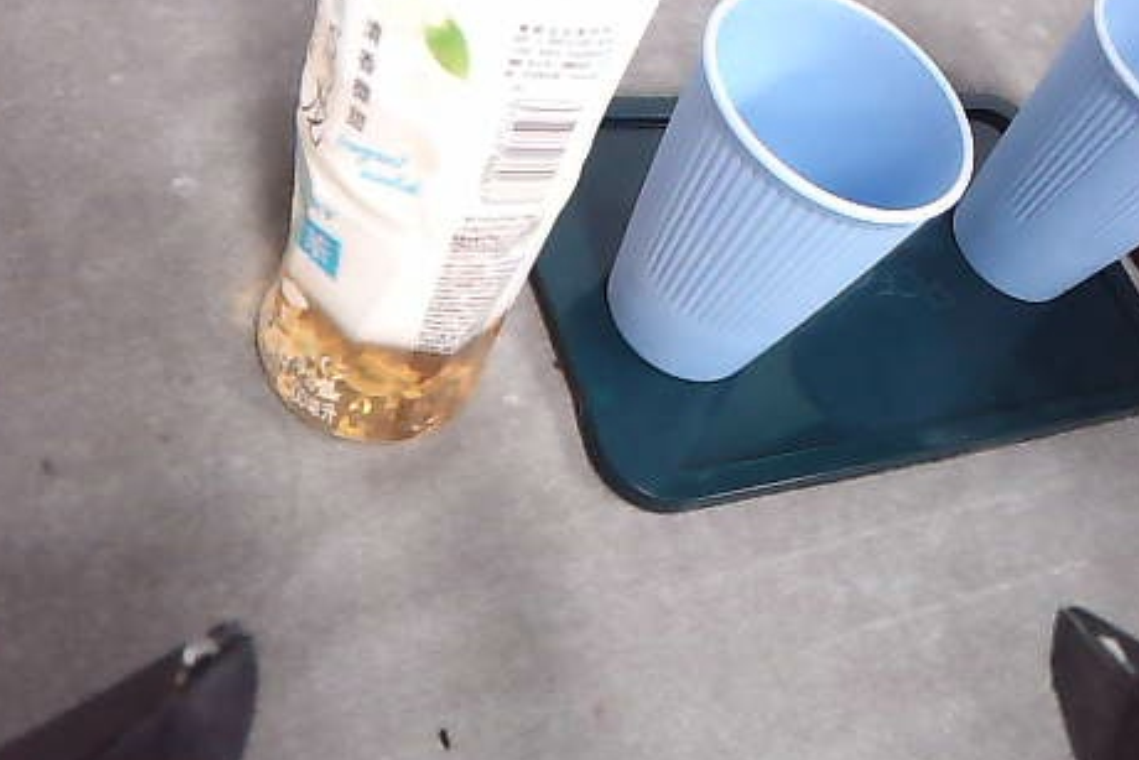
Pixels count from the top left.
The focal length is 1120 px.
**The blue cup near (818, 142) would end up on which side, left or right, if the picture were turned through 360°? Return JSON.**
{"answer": "right"}

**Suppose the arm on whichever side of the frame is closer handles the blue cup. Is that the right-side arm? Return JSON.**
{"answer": "yes"}

